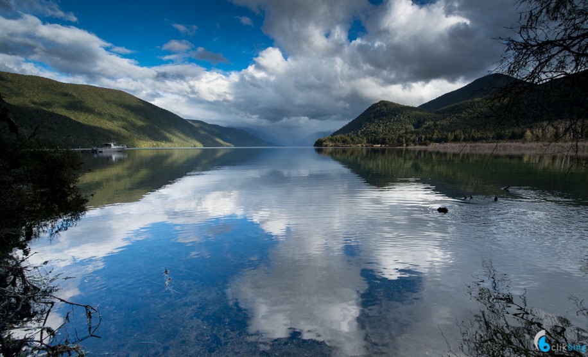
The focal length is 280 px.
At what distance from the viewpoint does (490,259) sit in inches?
498

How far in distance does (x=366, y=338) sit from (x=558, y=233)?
15366mm

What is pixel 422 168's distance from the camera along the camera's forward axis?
55312 mm

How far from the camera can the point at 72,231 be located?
57.6ft

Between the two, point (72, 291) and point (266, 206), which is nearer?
point (72, 291)

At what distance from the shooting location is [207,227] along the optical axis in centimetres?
1853

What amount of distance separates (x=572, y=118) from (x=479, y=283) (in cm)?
736

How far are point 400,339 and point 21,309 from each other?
10.8 meters

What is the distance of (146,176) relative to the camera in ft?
155

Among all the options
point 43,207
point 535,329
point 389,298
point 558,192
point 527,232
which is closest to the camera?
point 535,329

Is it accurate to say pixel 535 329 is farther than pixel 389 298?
No

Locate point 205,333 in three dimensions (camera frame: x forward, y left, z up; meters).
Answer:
(8.09, 2.52, -4.41)

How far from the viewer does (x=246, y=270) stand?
11992 mm

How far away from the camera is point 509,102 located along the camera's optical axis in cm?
535

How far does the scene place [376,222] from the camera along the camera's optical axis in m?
18.9

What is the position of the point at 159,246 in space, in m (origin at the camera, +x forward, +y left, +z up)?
(15.02, 7.09, -3.59)

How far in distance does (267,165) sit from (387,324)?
65.4 meters

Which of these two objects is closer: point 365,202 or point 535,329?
point 535,329

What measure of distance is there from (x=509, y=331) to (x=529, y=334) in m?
0.43

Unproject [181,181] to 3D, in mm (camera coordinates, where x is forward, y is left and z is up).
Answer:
(40969, 16109, -462)

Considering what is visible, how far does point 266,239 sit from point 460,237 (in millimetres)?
10801

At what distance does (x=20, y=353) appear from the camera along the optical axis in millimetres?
6293

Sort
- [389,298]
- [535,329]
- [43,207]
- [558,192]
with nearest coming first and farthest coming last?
[535,329]
[389,298]
[43,207]
[558,192]
